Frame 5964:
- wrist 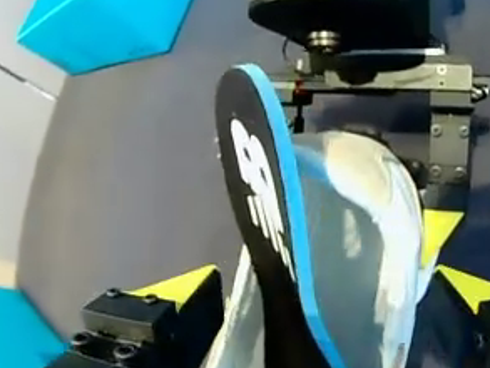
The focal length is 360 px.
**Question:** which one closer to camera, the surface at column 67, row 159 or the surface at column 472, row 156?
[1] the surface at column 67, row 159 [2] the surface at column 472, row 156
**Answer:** [2]

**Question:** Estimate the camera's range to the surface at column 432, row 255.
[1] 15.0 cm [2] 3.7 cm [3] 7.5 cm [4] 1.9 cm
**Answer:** [1]

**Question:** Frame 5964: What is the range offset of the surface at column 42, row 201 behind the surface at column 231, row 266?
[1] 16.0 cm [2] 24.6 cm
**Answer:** [2]

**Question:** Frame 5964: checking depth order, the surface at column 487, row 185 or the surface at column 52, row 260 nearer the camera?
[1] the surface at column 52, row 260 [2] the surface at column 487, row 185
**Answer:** [2]

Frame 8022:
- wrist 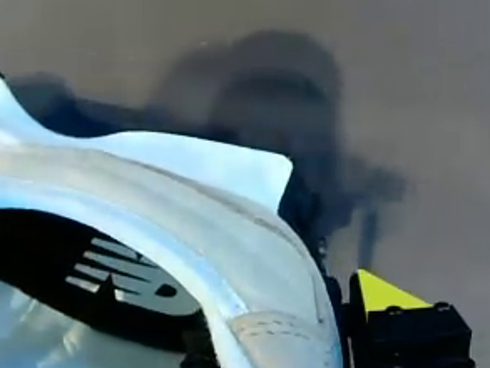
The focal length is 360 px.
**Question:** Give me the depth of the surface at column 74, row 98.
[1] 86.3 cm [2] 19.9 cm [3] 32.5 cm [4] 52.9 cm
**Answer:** [2]

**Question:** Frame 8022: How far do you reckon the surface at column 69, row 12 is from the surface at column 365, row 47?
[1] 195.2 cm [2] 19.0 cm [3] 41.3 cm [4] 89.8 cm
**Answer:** [2]

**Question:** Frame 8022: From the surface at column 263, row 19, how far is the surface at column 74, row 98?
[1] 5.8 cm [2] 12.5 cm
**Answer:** [2]

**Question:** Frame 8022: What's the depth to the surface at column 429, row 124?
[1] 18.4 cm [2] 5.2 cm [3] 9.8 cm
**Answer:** [1]

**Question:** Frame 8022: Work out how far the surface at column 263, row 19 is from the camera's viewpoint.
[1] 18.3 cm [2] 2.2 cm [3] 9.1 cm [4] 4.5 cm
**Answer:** [1]

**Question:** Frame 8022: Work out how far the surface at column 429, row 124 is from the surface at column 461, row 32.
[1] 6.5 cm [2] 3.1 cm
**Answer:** [1]

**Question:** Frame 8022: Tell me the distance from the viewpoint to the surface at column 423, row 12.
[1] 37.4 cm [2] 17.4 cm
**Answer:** [2]

